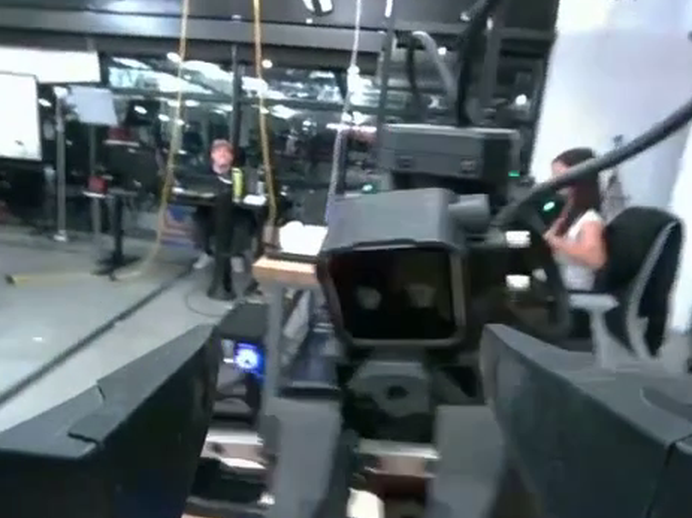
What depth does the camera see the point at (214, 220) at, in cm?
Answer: Somewhere near 385.5 centimeters.
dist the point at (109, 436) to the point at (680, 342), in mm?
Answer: That's roughly 4020 millimeters.
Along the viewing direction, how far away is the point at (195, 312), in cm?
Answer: Close to 349.9 centimeters.
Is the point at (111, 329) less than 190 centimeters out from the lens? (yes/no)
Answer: no
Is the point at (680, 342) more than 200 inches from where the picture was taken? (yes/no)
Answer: no
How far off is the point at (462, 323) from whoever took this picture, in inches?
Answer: 6.4 inches or so.
